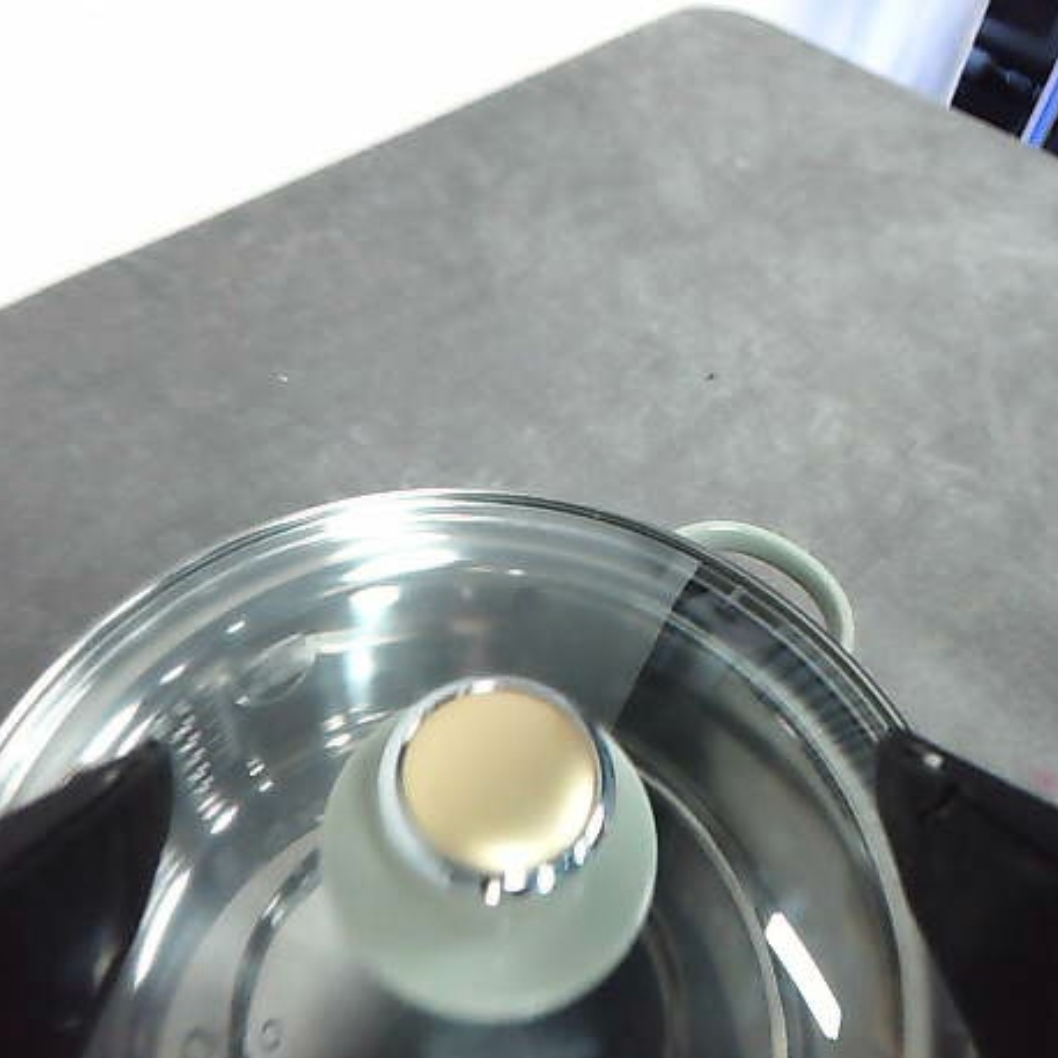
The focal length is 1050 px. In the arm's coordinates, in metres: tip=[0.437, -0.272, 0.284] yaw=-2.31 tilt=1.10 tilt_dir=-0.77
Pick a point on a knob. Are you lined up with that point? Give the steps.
Knob: at (494, 839)
Going straight down, the gripper lands at: (501, 1023)
Offset right in the image ≈ -0.003 m
Offset up in the image ≈ 0.024 m
Image right, in the arm's axes = (cos(yaw), sin(yaw)) = (cos(-2.31), sin(-2.31)) = (-0.674, -0.739)
Image up, in the arm's axes = (-sin(yaw), cos(yaw)) = (0.739, -0.674)
Move = offset right · image right + offset up · image up = -0.003 · (-0.674, -0.739) + 0.024 · (0.739, -0.674) = (0.020, -0.014) m
Goal = tip + move = (0.437, -0.272) + (0.020, -0.014) = (0.457, -0.286) m
Length of the move = √(0.020² + (-0.014)²) = 0.024 m
Lined up (within 0.02 m)? 0.024 ≥ 0.02, so no
